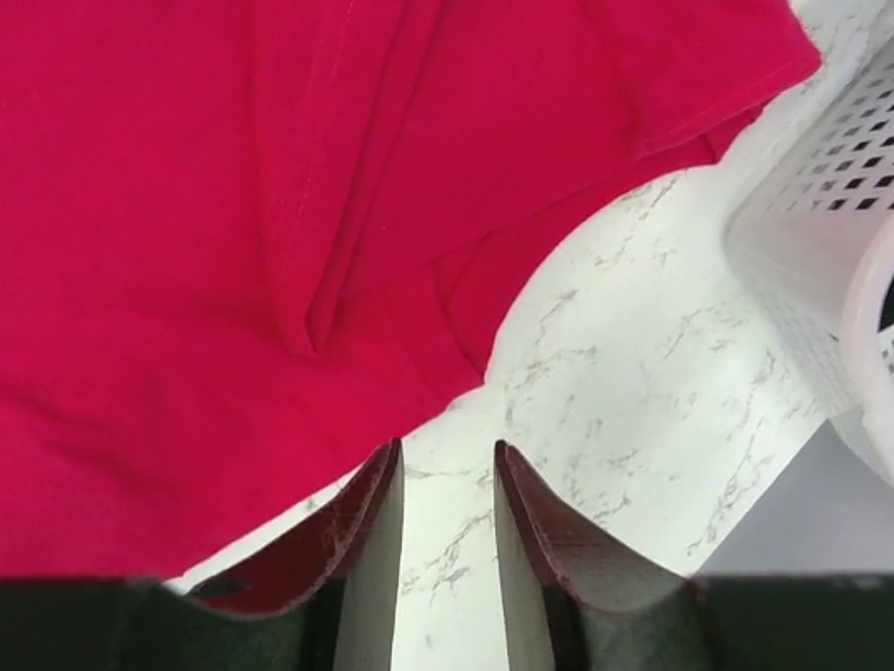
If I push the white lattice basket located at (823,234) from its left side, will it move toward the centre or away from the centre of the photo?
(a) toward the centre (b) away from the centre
(b) away from the centre
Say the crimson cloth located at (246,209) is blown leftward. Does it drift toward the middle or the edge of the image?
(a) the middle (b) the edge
(b) the edge
